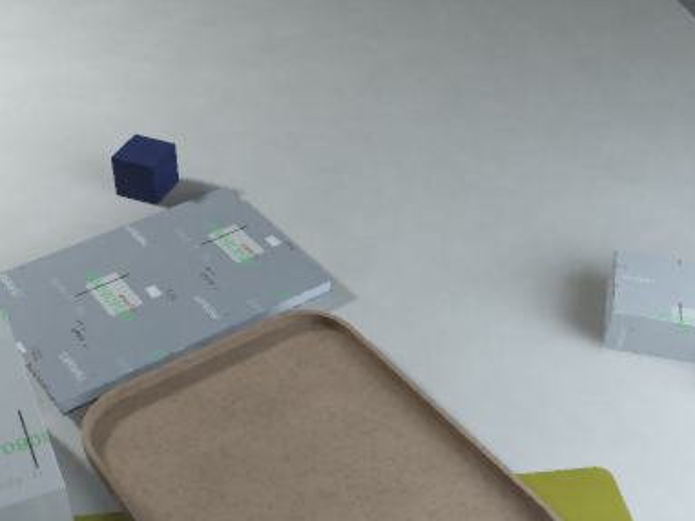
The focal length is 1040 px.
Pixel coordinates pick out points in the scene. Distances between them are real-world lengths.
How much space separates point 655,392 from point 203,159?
493 mm

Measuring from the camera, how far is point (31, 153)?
103.8cm

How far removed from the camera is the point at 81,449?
0.735 metres

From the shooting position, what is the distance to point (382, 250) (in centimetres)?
92.7

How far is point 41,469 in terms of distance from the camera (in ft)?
1.926

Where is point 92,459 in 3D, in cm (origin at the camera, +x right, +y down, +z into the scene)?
(-17.7, 13.9, 71.2)

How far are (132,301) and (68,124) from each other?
1.048 feet

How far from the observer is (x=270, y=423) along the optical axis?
2.476 feet

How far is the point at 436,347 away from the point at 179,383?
20.6 cm

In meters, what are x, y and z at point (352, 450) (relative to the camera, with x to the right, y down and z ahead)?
(0.004, 0.136, 0.736)

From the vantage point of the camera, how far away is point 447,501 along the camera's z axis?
703 millimetres

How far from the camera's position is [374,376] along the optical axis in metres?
0.796

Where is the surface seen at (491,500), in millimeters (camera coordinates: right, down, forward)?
(98, 164, 705)

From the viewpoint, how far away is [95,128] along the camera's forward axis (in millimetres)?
1079

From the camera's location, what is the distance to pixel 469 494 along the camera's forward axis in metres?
0.708

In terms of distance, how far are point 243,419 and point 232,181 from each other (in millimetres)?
319
